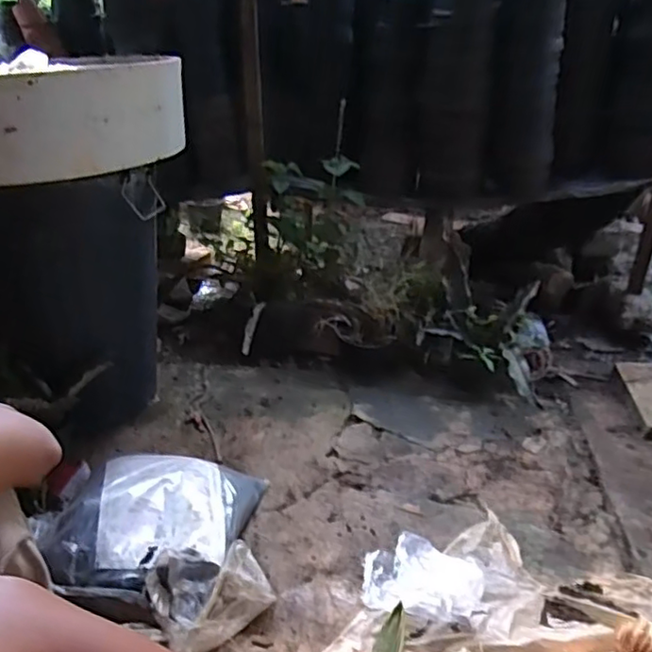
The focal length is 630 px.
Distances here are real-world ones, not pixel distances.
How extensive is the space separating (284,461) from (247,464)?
7.4 cm

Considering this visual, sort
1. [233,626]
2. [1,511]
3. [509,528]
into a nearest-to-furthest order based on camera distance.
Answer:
[1,511] < [233,626] < [509,528]

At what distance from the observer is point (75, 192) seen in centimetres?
106.3

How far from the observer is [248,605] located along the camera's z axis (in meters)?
0.894

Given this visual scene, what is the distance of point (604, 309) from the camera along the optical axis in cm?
183.5

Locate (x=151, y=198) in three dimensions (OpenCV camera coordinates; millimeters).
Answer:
(-357, -251, 1256)

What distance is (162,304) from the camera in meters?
1.793

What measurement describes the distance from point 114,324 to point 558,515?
878 mm

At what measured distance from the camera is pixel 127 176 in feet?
3.667

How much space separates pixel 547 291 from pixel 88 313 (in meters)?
1.346

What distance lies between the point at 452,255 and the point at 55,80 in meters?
0.960

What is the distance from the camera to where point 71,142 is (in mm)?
988

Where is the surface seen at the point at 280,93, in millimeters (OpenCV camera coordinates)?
(-149, -652, 1895)

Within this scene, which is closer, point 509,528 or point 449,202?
point 509,528

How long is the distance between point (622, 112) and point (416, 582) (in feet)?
4.824

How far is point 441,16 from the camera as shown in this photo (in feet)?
5.461

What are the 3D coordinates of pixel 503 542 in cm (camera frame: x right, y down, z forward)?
(28.4, 36.2, 107.1)

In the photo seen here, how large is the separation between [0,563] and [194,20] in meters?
1.727

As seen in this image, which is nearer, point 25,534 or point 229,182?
point 25,534

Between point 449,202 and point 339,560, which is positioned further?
point 449,202

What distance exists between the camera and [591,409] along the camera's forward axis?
1475mm

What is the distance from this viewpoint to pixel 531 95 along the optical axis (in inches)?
66.84

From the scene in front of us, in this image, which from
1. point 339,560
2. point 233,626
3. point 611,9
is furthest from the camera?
point 611,9
